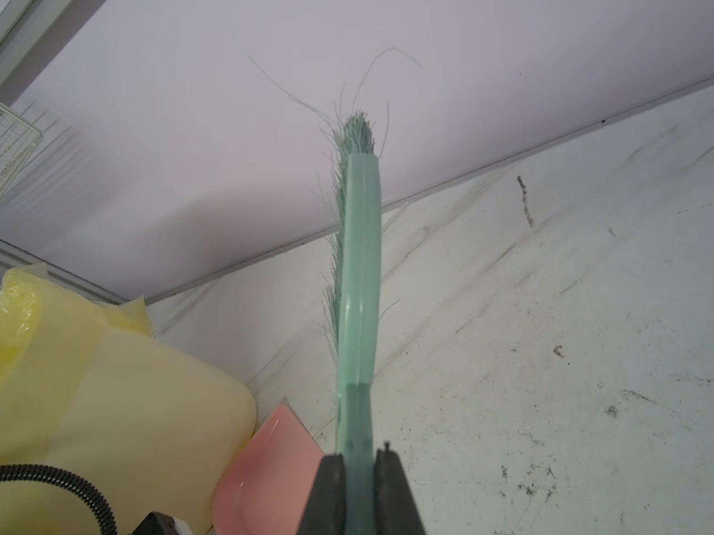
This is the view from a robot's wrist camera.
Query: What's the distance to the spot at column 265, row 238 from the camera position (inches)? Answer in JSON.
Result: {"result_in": 25.0}
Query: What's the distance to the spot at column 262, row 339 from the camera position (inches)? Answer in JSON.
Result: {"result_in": 21.4}
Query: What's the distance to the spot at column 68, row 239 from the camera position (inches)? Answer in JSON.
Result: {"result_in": 26.2}
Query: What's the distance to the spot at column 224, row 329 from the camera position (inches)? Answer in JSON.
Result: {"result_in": 23.7}
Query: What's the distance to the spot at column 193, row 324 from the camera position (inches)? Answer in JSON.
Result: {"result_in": 25.9}
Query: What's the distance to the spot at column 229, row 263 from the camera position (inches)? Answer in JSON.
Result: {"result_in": 27.6}
